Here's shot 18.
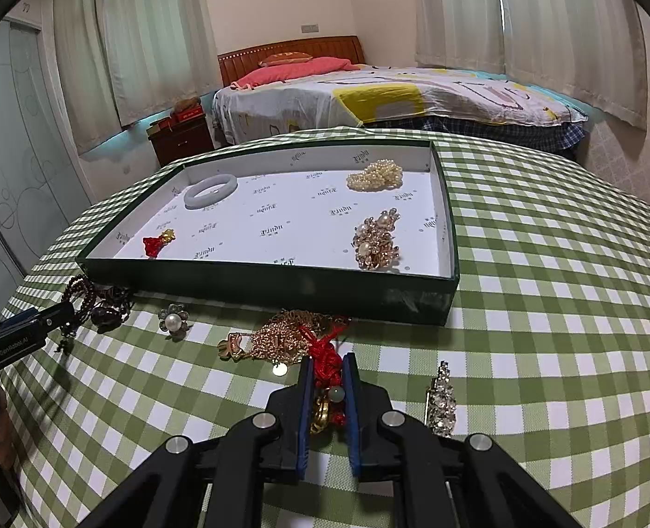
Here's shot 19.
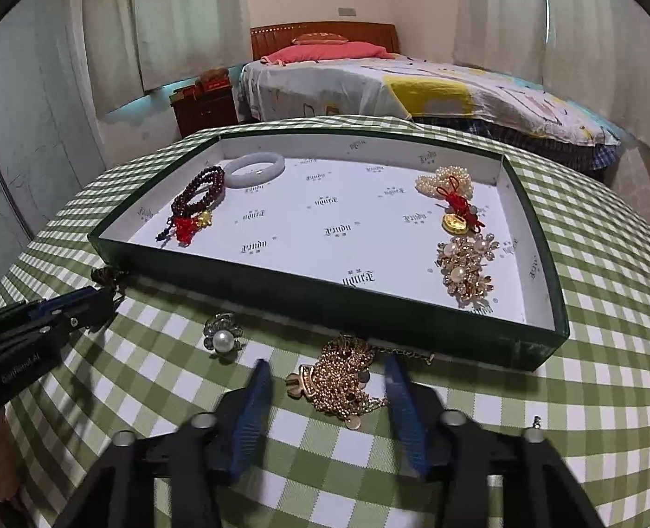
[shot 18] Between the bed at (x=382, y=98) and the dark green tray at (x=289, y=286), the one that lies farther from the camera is the bed.
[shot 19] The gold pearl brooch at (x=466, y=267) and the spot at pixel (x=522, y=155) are 40.6 cm apart.
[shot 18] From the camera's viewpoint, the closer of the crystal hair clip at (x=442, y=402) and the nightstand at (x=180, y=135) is the crystal hair clip.
